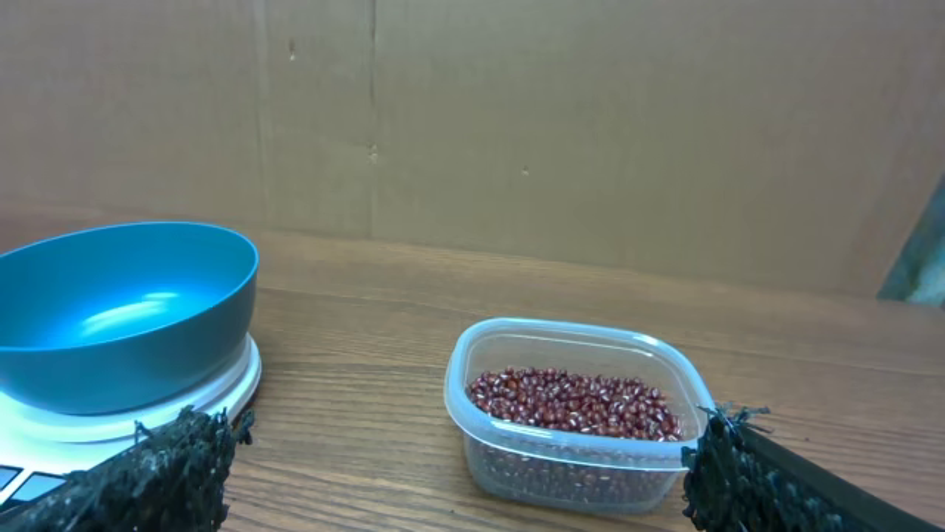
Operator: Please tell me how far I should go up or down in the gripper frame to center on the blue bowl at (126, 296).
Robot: Down: 10.7 cm
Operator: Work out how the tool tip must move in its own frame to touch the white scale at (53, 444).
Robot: Left: 24.1 cm / down: 13.8 cm / forward: 13.3 cm
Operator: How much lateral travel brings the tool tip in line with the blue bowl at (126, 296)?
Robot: Left: 27.1 cm
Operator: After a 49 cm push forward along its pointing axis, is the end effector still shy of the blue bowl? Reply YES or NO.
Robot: NO
